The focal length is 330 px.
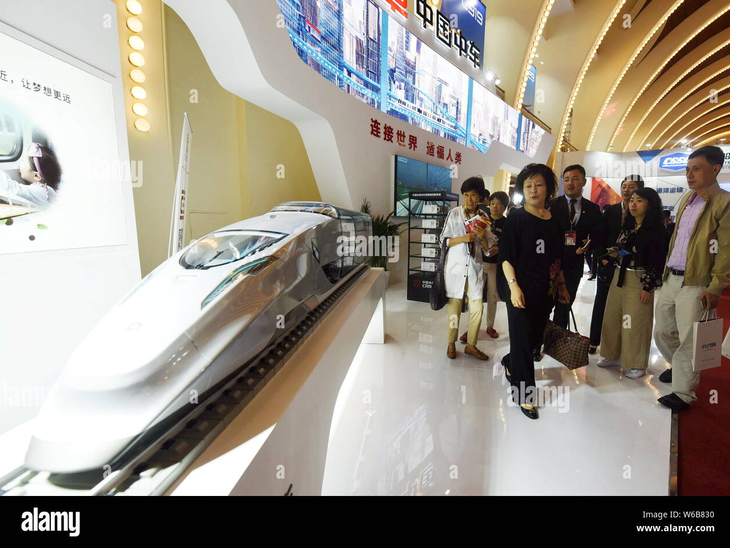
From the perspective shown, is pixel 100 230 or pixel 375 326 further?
pixel 375 326

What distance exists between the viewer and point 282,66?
3.59 m

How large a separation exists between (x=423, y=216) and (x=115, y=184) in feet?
12.6

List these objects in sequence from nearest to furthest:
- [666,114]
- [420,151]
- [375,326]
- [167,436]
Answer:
1. [167,436]
2. [375,326]
3. [420,151]
4. [666,114]

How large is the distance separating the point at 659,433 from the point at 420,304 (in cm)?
320

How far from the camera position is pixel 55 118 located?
2.11m

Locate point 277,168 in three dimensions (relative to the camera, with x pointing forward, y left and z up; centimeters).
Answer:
(514, 135, 163)

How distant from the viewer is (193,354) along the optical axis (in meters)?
0.93

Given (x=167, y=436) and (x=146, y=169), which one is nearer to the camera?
(x=167, y=436)

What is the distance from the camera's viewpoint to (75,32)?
2.24 m

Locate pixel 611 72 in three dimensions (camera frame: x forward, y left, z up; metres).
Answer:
(13.51, -10.20, 8.30)

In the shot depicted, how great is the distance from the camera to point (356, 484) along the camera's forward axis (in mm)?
1610

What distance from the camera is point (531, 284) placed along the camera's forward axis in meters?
2.09

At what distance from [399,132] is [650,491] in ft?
19.7

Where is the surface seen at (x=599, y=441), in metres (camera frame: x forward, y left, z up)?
(1.93, -1.38, -0.99)

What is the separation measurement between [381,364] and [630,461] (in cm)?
177

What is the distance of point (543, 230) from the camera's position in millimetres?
2071

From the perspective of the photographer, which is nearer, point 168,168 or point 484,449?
point 484,449

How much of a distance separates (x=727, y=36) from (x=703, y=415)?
2257 centimetres

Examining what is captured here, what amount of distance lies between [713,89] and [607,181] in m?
18.5

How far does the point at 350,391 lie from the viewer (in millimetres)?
2511

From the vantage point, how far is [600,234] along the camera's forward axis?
9.79ft

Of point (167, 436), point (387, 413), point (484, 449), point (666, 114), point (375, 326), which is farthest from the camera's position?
point (666, 114)
